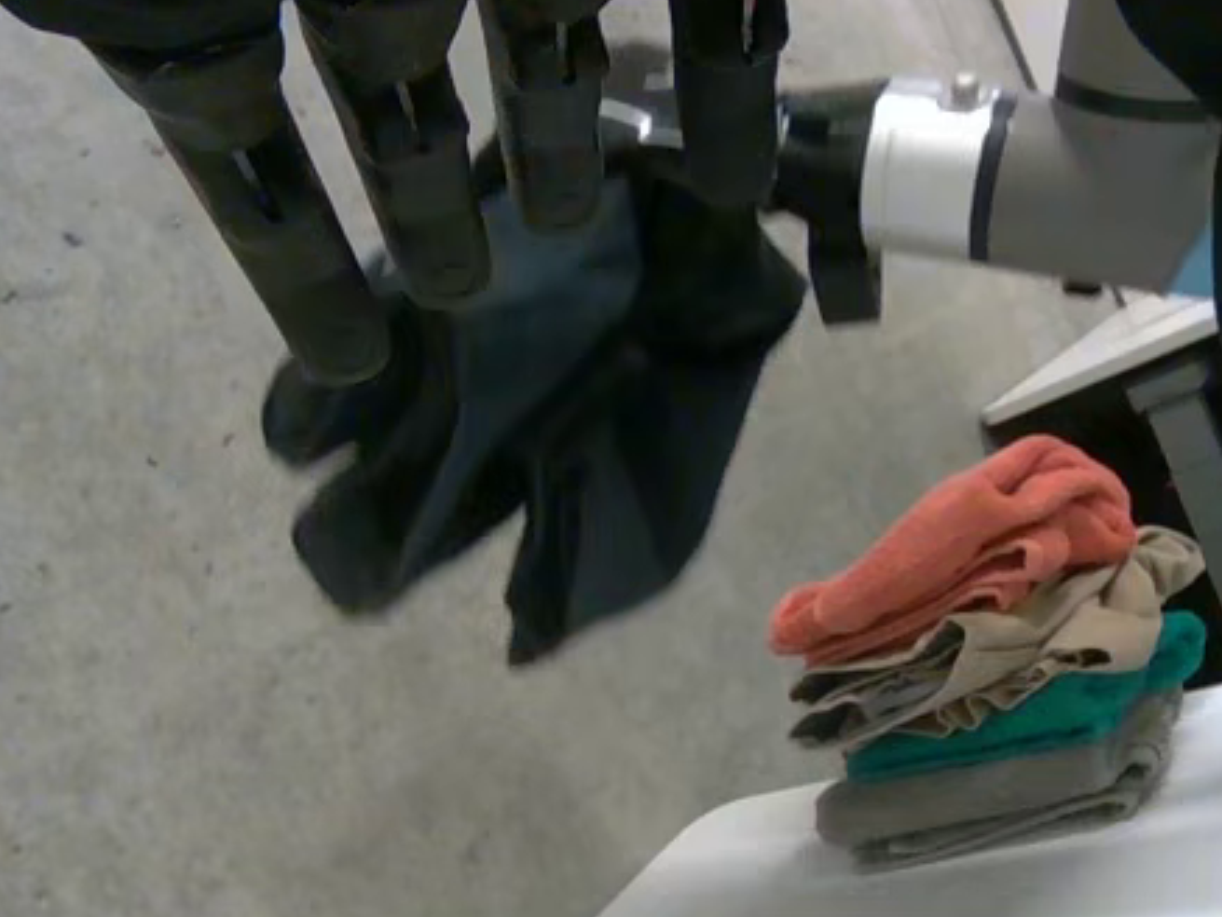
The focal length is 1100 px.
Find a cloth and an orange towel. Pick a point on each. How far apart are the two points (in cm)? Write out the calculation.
Cloth: at (977, 663), depth ≈ 62.0 cm
Orange towel: at (1041, 510), depth ≈ 63.6 cm
Difference across the image ≈ 9.7 cm
Depth difference = 63.6 − 62.0 = 1.6 cm
Total distance = √(difference across the image² + depth difference²) = √(9.7² + 1.6²) = 9.8 cm
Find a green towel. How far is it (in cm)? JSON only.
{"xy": [1077, 708], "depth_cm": 60.5}
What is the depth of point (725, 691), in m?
1.090
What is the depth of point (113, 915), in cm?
61.0
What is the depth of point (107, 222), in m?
0.721
